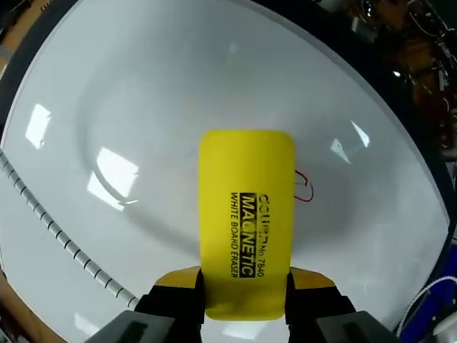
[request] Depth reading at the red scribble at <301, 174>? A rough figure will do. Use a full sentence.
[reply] The picture puts the red scribble at <301, 174> at a depth of 17 centimetres.
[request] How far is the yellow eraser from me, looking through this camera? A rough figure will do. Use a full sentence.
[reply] The picture puts the yellow eraser at a depth of 9 centimetres.
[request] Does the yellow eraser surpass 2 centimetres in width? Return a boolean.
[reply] true
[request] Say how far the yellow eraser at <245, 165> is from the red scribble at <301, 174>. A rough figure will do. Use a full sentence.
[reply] The straight-line distance between the yellow eraser at <245, 165> and the red scribble at <301, 174> is 9 centimetres.
